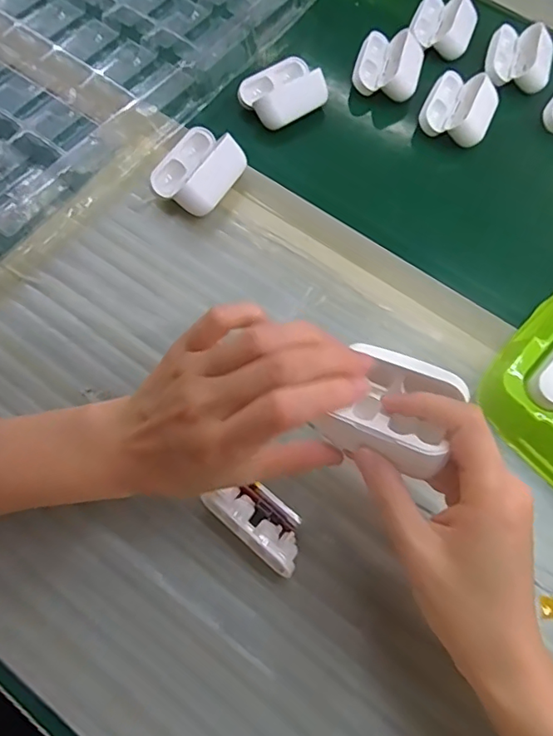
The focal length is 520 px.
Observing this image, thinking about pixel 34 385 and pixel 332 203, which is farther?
pixel 332 203

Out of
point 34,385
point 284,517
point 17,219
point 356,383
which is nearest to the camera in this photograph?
point 356,383

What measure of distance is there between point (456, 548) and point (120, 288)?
25.7 cm

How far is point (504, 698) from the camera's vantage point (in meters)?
0.226

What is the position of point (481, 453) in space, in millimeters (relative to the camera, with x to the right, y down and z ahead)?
(87, 35, 226)

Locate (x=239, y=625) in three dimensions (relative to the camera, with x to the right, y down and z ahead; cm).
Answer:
(-2.0, 13.5, 29.1)

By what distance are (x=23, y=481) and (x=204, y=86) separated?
0.324 m

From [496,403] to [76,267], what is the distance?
0.287m

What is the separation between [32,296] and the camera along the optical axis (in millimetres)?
341

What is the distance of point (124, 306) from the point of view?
35.0 centimetres

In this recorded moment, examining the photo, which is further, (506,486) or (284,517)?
(284,517)

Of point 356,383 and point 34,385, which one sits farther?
point 34,385

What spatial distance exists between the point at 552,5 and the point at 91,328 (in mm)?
516

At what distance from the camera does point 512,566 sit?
224 mm

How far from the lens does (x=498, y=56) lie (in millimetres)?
435

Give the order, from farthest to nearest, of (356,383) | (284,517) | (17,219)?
(17,219)
(284,517)
(356,383)

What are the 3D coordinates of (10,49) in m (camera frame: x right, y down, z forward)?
(-0.218, -0.262, 0.404)

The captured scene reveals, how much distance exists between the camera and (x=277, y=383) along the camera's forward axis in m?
0.211

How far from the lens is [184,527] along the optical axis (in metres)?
0.300

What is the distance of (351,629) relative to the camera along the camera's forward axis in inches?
11.23

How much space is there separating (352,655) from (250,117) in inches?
15.08

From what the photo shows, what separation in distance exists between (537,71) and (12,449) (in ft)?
1.587

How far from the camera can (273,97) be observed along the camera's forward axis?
1.286ft
